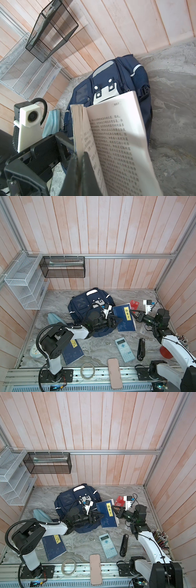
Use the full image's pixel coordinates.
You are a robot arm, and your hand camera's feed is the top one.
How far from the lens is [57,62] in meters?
0.77

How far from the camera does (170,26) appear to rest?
1.395 ft

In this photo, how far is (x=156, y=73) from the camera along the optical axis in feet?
1.33

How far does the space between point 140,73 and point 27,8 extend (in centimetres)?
69.0

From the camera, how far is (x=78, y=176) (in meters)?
0.07

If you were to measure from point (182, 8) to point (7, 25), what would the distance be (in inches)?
35.69

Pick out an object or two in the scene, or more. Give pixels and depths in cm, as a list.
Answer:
- bag (124,74): 41.5 cm

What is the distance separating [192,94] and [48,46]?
0.81 meters

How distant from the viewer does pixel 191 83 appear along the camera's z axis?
325 mm

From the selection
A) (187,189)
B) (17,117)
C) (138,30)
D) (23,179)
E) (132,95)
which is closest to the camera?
(132,95)

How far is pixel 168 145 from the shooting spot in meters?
0.28

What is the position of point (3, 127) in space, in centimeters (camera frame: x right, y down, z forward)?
(-60.9, 18.1, 61.9)

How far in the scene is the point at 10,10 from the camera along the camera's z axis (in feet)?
1.98

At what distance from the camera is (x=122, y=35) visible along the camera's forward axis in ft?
1.66

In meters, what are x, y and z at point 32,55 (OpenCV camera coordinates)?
(-0.436, -0.264, 0.660)

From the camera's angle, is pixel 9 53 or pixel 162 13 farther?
pixel 9 53

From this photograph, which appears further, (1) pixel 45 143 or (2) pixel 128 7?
(2) pixel 128 7

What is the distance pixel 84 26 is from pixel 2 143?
554 mm
